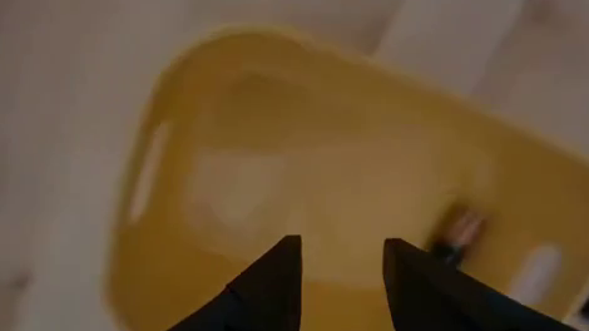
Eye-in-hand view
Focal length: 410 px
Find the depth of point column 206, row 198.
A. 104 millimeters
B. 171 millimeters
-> B
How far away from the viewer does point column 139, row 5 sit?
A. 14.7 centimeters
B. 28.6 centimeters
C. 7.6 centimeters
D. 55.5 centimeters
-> A
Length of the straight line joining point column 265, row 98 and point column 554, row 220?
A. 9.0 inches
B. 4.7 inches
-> B
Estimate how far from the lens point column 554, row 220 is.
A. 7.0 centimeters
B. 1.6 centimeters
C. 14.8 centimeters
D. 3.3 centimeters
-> C
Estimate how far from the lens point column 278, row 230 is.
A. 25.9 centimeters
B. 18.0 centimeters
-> B
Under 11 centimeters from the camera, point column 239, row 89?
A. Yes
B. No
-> B
